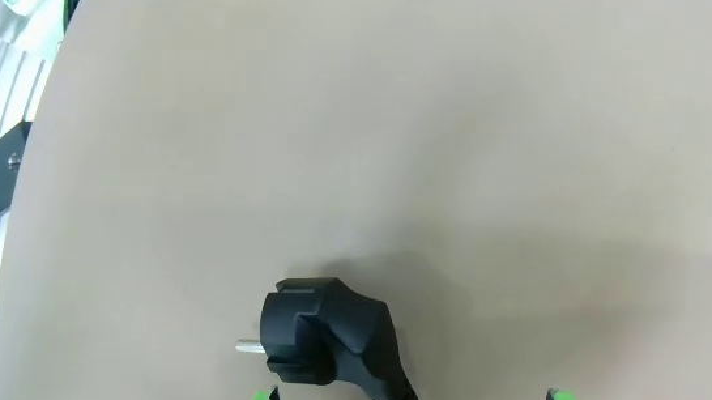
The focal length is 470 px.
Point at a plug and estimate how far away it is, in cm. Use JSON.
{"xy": [327, 333], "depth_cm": 14.3}
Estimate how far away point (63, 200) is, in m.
0.17
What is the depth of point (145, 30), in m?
0.15
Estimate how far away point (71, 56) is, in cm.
15.5
